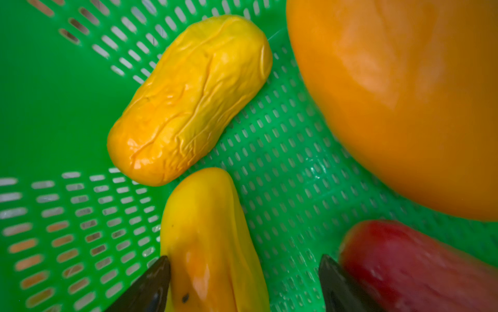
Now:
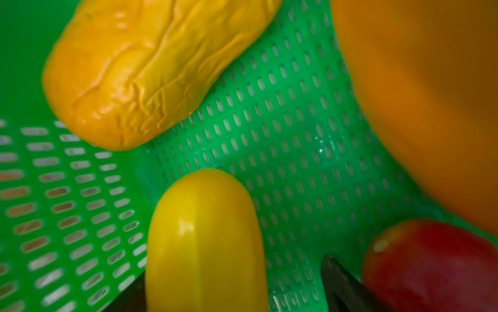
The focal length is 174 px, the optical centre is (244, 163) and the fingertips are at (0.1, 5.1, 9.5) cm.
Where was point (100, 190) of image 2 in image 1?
[141, 219]
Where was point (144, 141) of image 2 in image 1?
[177, 175]
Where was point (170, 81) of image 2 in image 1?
[199, 132]
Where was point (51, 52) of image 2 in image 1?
[117, 123]
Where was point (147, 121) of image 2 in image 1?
[182, 161]
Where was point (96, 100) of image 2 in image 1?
[149, 151]
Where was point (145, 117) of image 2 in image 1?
[182, 158]
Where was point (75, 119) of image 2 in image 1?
[133, 166]
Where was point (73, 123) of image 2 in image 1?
[131, 168]
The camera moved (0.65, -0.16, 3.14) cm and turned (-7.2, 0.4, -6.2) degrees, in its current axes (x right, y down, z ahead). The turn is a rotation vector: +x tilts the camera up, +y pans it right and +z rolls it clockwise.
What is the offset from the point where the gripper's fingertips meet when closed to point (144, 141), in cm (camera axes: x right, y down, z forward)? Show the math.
Match in image 1: (177, 175)
Lens distortion: small
Corrected for the turn = (177, 175) rotated by (7.2, -0.4, 6.2) degrees = (176, 146)
Parallax in x = 176 - 144 = 32 px
Pixels from centre = 176 - 244 = -68 px
Depth = (focal length × move right - pixels from centre × move ahead) / parallax = (174 × 0.65 - (-68) × 3.14) / 32 = (113.1 - (-213.52)) / 32 = 326.62 / 32 = 10.2 cm
Right of the camera = (x - centre x) × depth / focal length = (144 - 244) × 10.2 / 174 = -5.9 cm
Down from the camera = (y - centre y) × depth / focal length = (141 - 163) × 10.2 / 174 = -1.3 cm
Offset = (right, down, depth) - fingertips = (-5.9, -1.3, 10.2) - (0.1, 5.1, 9.5) = (-6.0, -6.4, 0.7) cm
If I closed now, would that point be between the fingertips? no
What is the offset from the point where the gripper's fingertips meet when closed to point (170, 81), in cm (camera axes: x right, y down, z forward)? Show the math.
Match in image 1: (199, 132)
Lens distortion: small
Corrected for the turn = (199, 132) rotated by (7.2, -0.4, 6.2) degrees = (201, 104)
Parallax in x = 201 - 170 = 31 px
Pixels from centre = 201 - 244 = -43 px
Depth = (focal length × move right - pixels from centre × move ahead) / parallax = (174 × 0.65 - (-43) × 3.14) / 31 = (113.1 - (-135.02)) / 31 = 248.12 / 31 = 8.0 cm
Right of the camera ≈ -3.4 cm
Down from the camera ≈ -3.5 cm
Offset = (right, down, depth) - fingertips = (-3.4, -3.5, 8.0) - (0.1, 5.1, 9.5) = (-3.5, -8.6, -1.5) cm
If I closed now, would that point be between the fingertips? no
